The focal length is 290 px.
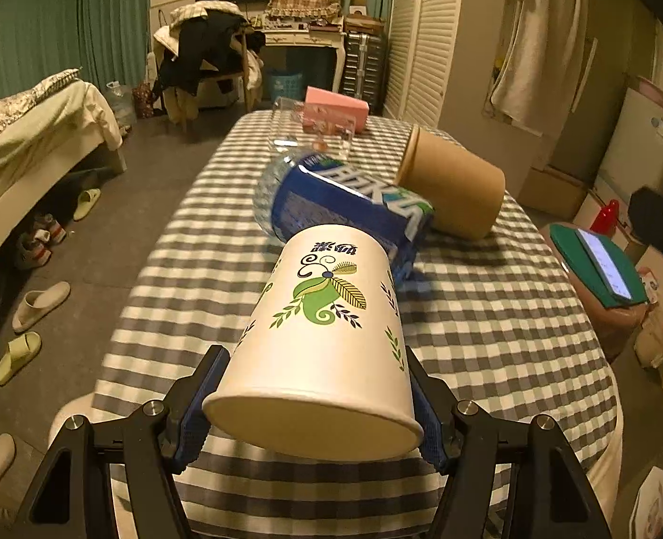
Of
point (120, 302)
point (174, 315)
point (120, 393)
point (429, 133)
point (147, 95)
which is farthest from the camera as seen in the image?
point (147, 95)

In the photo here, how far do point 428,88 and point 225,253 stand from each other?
153.9cm

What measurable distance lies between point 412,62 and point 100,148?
1.950 metres

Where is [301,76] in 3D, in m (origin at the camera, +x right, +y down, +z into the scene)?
(-0.222, -1.630, 2.063)

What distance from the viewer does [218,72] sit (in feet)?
4.473

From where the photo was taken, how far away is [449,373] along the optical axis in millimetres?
154

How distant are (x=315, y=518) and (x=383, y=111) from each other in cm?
257.2

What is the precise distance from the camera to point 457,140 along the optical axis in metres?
1.172

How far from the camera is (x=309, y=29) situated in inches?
63.12

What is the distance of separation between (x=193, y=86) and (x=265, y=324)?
1.802 meters

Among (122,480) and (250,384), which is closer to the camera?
(250,384)

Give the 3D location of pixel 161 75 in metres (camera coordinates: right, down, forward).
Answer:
(-0.995, -1.191, 1.250)

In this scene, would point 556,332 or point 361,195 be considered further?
point 556,332

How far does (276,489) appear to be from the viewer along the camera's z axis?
102mm

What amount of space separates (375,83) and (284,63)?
33.10 inches

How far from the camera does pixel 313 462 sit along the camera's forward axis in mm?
113

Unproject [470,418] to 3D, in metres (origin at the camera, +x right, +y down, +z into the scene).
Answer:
(0.041, 0.042, 0.068)

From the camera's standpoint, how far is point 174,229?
219 millimetres

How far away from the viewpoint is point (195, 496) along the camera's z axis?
9.2 cm

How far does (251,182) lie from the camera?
28.1 cm

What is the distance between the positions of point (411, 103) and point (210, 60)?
1.223 m

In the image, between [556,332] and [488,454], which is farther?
[556,332]

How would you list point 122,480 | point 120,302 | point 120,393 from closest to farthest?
point 122,480
point 120,393
point 120,302
